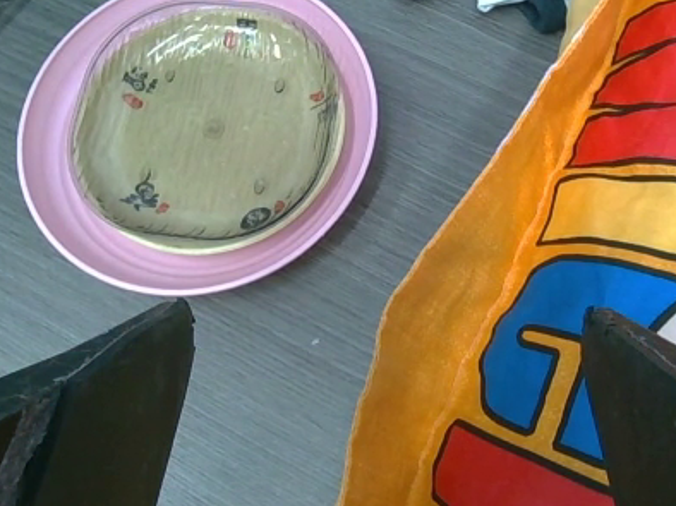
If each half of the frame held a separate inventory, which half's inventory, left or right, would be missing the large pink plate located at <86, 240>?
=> right
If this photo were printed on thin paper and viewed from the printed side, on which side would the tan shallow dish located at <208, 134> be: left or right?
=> left
